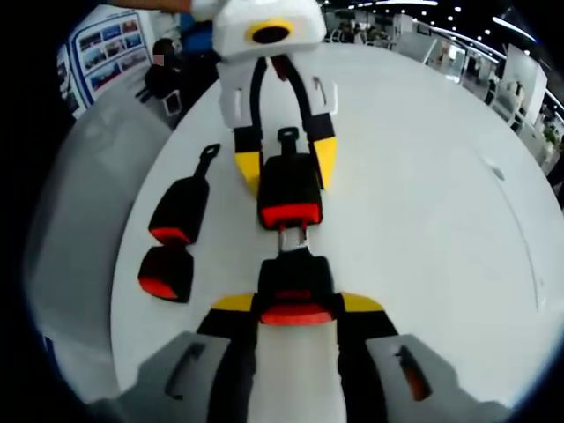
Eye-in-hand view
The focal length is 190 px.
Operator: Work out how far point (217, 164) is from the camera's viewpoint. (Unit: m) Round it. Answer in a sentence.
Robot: The depth is 0.22 m.
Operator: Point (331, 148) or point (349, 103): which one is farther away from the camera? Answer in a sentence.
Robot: Point (349, 103) is more distant.
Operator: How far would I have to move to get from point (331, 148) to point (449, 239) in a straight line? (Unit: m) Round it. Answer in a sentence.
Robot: It comes to 0.15 m.
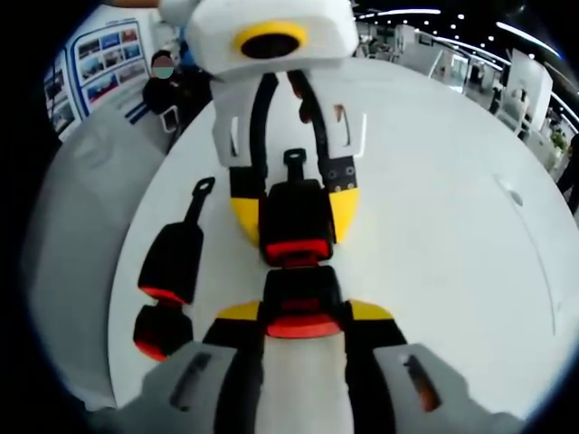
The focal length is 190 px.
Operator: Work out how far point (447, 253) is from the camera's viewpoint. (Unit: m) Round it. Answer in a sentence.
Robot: The depth is 0.14 m.
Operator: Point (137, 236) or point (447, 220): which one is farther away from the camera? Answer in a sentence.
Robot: Point (137, 236) is more distant.
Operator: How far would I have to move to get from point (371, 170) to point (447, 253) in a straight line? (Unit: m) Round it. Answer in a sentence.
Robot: It comes to 0.13 m.
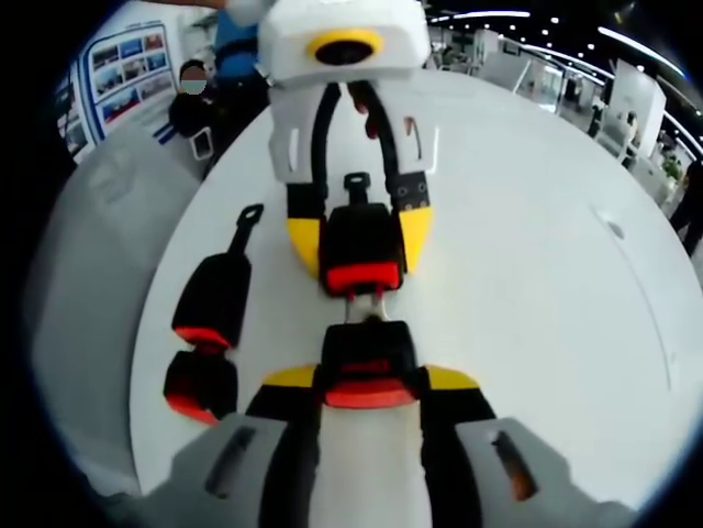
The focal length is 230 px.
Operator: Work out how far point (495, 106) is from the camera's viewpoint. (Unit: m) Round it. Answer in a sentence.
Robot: The depth is 0.49 m.
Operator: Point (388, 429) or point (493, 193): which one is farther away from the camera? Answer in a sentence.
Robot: Point (493, 193) is more distant.
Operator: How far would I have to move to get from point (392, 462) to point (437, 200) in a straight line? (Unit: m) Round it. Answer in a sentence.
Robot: It comes to 0.22 m.
